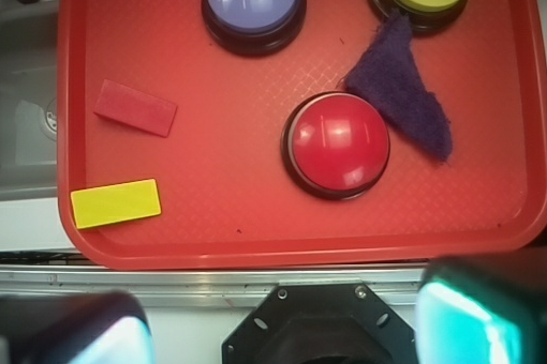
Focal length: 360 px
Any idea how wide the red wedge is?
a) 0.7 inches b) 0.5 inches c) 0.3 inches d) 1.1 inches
d

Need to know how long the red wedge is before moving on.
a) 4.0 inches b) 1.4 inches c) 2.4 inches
c

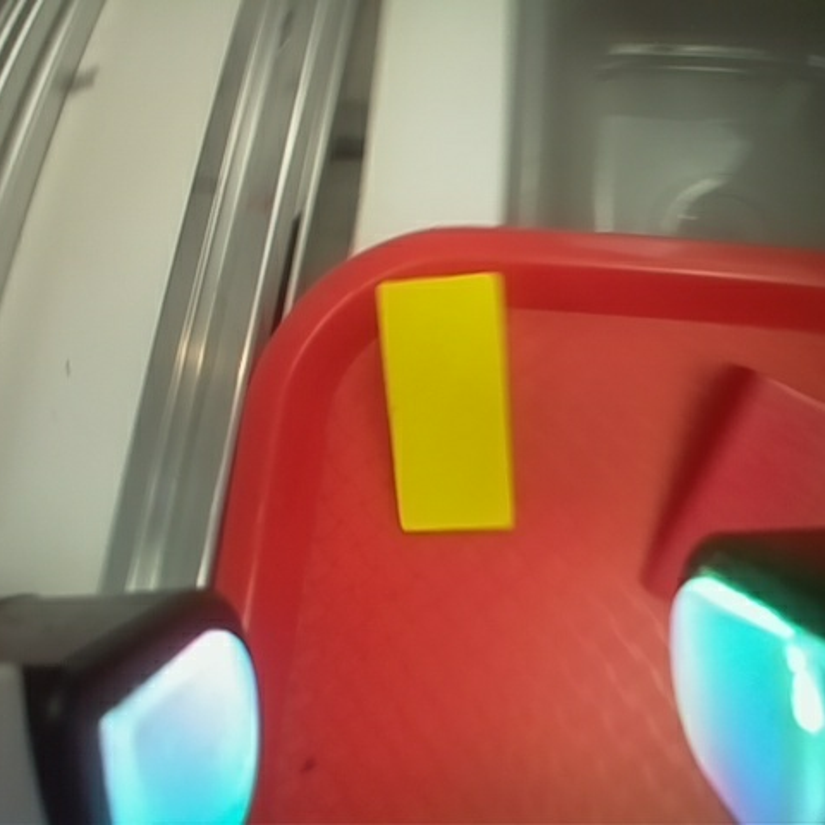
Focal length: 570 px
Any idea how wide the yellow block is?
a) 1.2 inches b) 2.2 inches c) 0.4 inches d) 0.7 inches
a

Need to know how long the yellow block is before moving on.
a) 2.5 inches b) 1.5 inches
a

